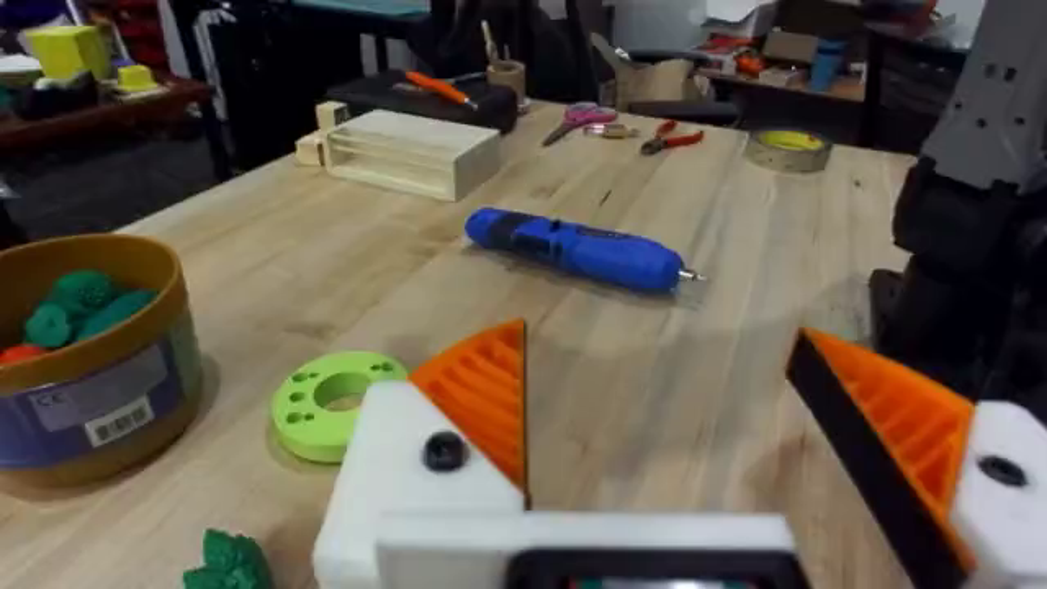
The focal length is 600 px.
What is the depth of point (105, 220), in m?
2.517
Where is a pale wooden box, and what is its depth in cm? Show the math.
Pixel: (422, 156)
Edge pixels: (324, 138), (496, 170)
Apparent size = √((496 − 324)² + (170 − 138)²) = 175 px
Physical size ≈ 21.4 cm
Distance from the camera = focal length × physical size ÷ apparent size = 600 × 21.4 ÷ 175 = 73.4 cm
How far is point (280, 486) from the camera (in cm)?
34.5
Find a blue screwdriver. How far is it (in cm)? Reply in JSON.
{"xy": [627, 260], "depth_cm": 50.4}
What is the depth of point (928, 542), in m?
0.136
